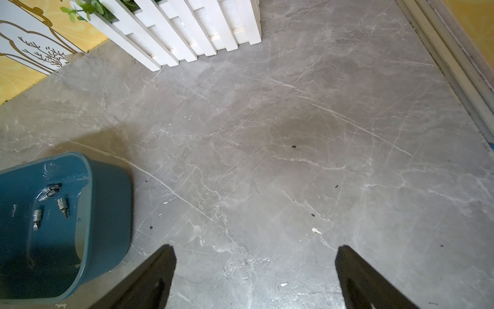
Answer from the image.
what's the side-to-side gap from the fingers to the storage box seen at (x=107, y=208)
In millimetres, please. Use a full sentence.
Seen from the wrist camera, the storage box seen at (x=107, y=208) is offset from the fingertips by 189 millimetres left.

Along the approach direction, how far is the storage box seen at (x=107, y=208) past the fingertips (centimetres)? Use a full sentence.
The approach-axis offset between the TCP and the storage box seen at (x=107, y=208) is 10.7 centimetres.

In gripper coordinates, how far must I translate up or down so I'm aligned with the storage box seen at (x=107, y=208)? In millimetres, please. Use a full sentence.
The gripper's vertical error to the storage box seen at (x=107, y=208), expressed in its own frame, is 69 millimetres down.

